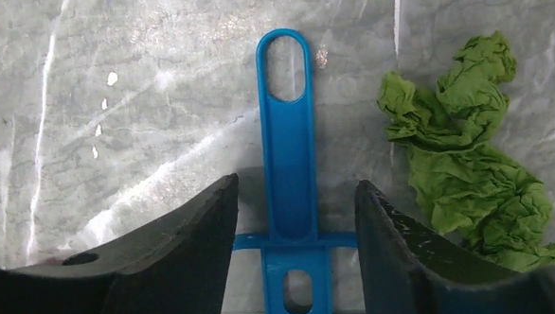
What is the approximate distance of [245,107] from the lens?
14.8 centimetres

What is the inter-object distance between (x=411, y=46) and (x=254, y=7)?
0.181ft

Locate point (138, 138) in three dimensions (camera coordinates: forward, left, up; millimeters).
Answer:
(156, 51, 7)

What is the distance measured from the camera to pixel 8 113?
0.16 m

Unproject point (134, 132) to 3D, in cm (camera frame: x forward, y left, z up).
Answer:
(15.5, 5.2, 0.9)

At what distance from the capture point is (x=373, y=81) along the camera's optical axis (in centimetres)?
14.0

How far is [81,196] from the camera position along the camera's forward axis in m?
0.17

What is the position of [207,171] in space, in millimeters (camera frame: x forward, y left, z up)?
(156, 26, -5)

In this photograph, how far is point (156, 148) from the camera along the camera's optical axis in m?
0.16

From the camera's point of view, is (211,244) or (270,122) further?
(270,122)

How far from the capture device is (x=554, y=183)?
14.2 cm

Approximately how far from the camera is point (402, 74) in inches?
5.43

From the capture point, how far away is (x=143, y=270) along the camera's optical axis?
0.08 m

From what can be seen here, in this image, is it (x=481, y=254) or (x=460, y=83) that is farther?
(x=481, y=254)

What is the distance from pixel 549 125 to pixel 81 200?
6.96 inches

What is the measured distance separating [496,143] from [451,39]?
0.135 feet

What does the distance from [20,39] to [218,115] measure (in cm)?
7.5

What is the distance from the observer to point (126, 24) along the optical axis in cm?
14.4

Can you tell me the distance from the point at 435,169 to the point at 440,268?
0.07 metres

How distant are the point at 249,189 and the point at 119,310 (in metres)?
0.09
